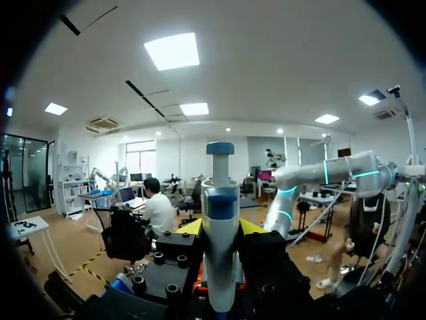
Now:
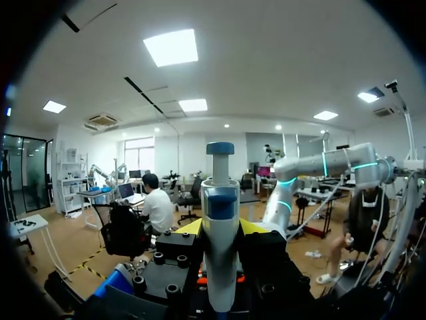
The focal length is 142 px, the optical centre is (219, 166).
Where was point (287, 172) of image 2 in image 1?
[288, 180]
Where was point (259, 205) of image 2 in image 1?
[261, 210]
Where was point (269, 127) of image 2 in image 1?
[270, 131]
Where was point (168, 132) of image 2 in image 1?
[170, 135]
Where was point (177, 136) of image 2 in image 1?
[178, 139]
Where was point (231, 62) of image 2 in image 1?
[232, 66]
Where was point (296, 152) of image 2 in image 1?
[297, 156]
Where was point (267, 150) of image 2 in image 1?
[269, 154]
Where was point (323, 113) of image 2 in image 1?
[325, 116]
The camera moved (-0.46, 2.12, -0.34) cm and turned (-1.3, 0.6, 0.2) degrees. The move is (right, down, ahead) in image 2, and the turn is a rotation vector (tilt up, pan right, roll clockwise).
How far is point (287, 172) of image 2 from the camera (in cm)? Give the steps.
Match in image 1: (288, 180)
Lens distortion: too large to triangulate
Depth by eye ≈ 54.9 cm
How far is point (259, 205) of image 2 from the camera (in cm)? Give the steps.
Match in image 1: (261, 210)
Lens distortion: small
Without the rotation = (261, 210) rotated by (1.3, -0.6, -0.2) degrees = (259, 206)
Shift in y = 206 − 205 = 1 px, too small to triangulate
Depth by eye ≈ 411.4 cm
